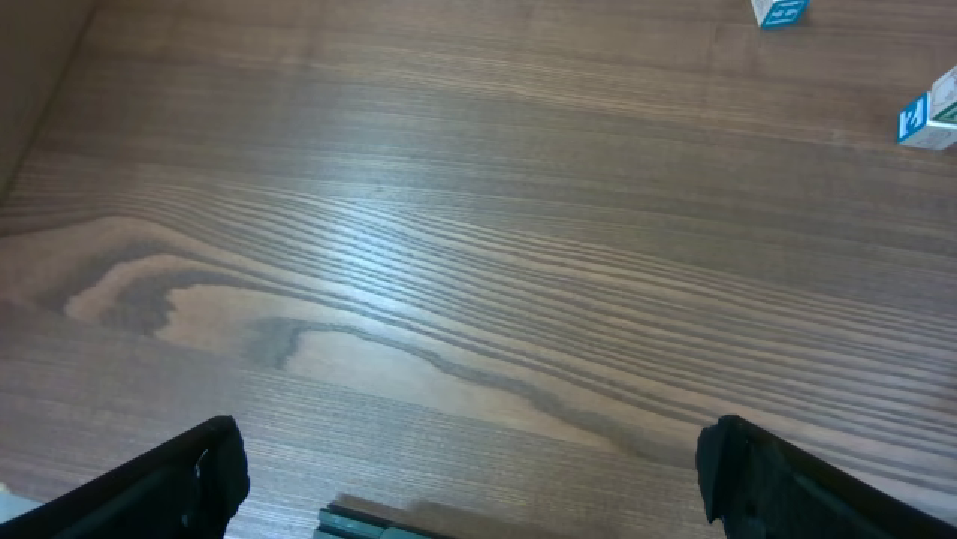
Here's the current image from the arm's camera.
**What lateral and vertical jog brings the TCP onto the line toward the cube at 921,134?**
Shift 33.1 centimeters to the right and 0.5 centimeters up.

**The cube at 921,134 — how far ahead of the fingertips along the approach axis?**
Something like 29.9 centimeters.

